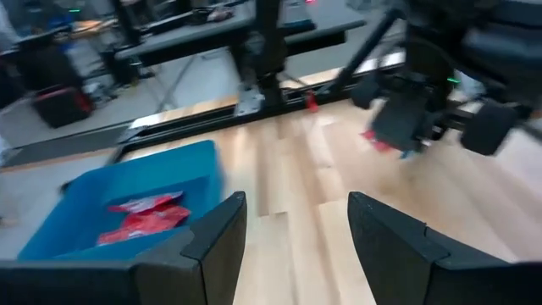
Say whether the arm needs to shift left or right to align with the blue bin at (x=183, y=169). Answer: Left
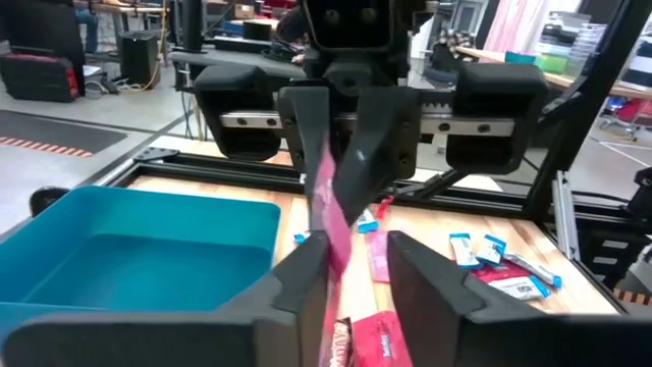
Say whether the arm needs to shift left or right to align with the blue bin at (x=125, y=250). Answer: Left
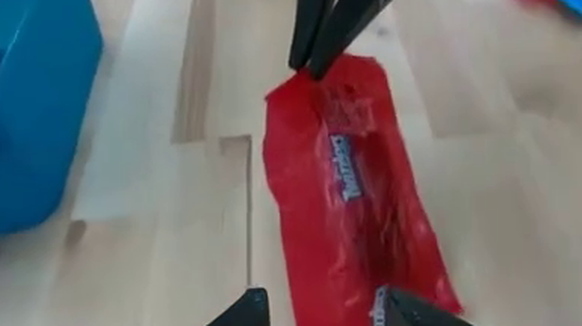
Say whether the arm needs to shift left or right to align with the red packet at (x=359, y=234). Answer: Right
